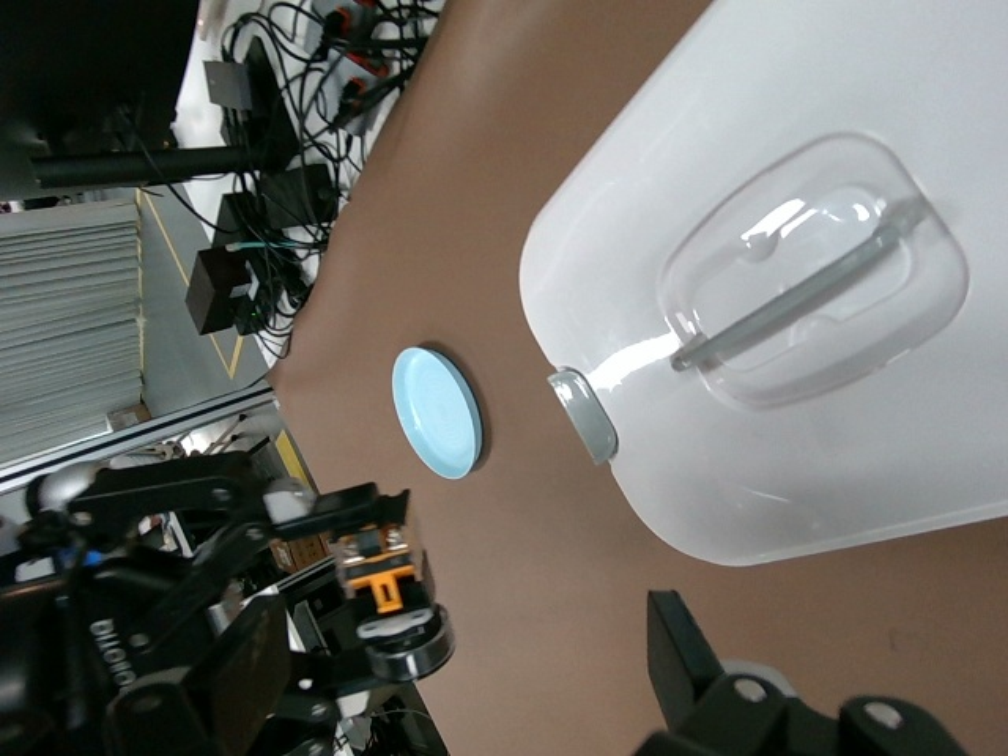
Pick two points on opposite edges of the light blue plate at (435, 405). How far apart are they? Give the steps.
Actual size ≈ 18.1 cm
Edges: (406, 349), (468, 472)
Size in the image = sqrt((468 - 406)^2 + (472 - 349)^2) = 138 px
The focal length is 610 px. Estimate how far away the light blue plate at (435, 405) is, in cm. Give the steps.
Depth = focal length * actual size / size in the image = 610 * 18.1 / 138 = 80.0 cm
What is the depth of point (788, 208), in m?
0.258
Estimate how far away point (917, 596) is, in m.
0.418
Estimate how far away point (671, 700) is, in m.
0.125
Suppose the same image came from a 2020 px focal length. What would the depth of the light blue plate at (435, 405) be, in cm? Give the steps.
Depth = focal length * actual size / size in the image = 2020 * 18.1 / 138 = 264.9 cm
